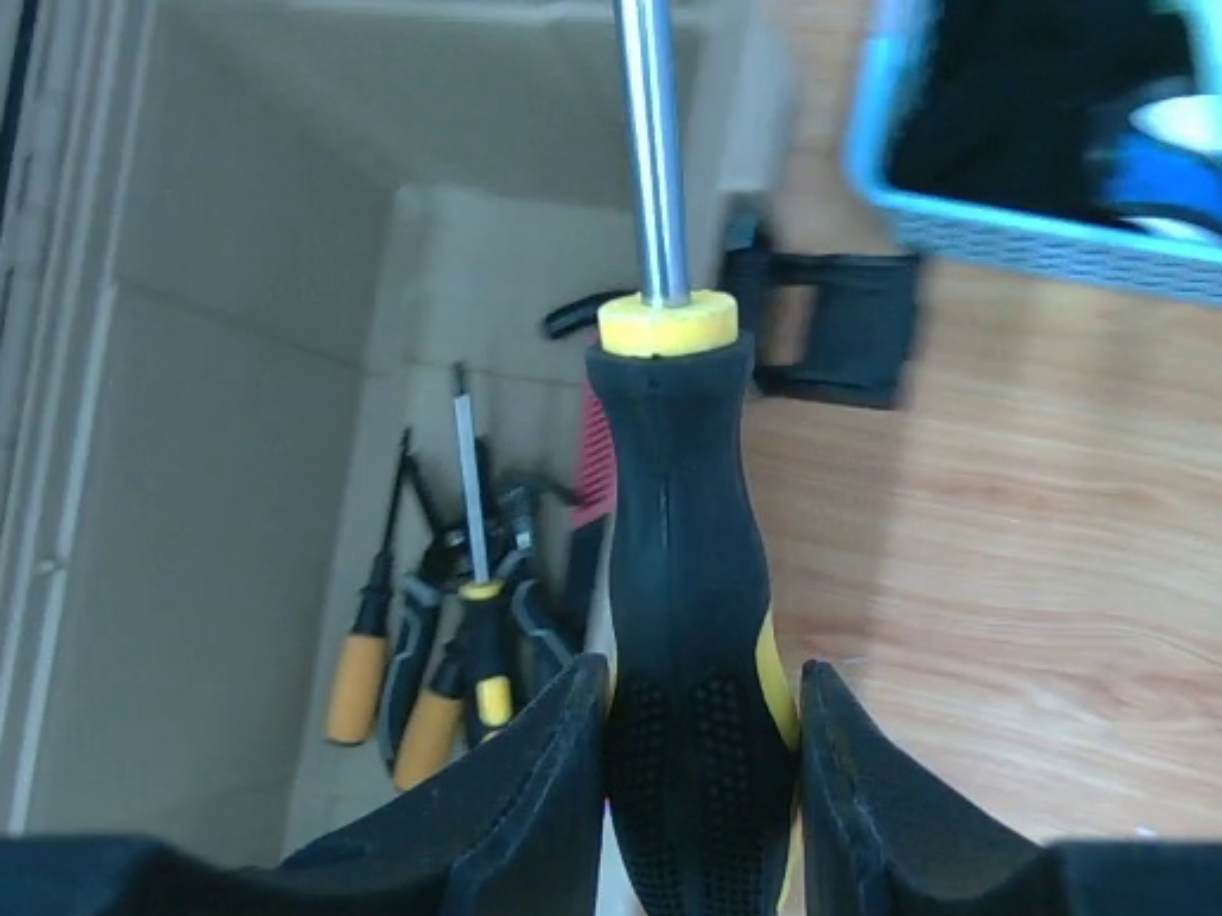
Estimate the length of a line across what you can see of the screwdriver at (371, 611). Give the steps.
Physical span ≈ 16.0 cm
Edge pixels: (346, 745), (405, 430)
Span in pixels = √((405 − 346)² + (745 − 430)²) = 320 px
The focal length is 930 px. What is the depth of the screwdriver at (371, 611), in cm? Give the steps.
Distance = focal length × physical span ÷ span in pixels = 930 × 16.0 ÷ 320 = 46.5 cm
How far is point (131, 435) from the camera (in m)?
0.340
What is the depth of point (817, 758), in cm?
10.8
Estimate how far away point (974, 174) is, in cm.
36.4
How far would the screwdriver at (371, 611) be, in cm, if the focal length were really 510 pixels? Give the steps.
Distance = focal length × physical span ÷ span in pixels = 510 × 16.0 ÷ 320 = 25.5 cm
